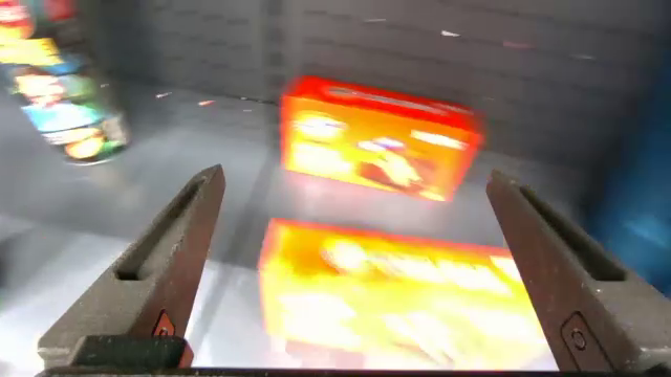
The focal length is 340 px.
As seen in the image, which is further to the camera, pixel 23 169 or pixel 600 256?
pixel 23 169

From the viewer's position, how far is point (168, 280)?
0.077 m

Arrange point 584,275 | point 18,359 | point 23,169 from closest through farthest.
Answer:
point 584,275, point 18,359, point 23,169

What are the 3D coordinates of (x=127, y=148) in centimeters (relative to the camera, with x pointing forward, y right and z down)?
(40.6, -24.8, -4.9)

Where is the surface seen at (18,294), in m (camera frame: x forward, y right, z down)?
(0.290, -0.270, 0.090)

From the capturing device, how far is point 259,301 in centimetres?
30.2

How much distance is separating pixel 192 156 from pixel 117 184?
83 mm

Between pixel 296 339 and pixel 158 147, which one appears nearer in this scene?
pixel 296 339

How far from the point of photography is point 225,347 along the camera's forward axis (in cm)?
27.3

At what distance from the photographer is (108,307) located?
0.065m

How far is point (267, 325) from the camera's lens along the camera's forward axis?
11.33 inches

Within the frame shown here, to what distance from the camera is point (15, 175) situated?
370 millimetres

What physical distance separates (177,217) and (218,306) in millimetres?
230

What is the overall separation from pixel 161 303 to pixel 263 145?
14.23 inches

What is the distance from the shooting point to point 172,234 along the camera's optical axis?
8.6 cm

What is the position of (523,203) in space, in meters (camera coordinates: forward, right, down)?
(0.098, 0.054, 0.004)

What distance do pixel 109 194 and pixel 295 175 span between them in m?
0.199

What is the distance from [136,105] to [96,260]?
0.217 m

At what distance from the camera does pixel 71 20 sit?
29.0 centimetres

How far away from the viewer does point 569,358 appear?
0.258 ft

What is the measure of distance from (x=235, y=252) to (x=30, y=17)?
0.817ft

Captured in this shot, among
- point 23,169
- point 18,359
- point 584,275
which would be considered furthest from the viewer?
point 23,169
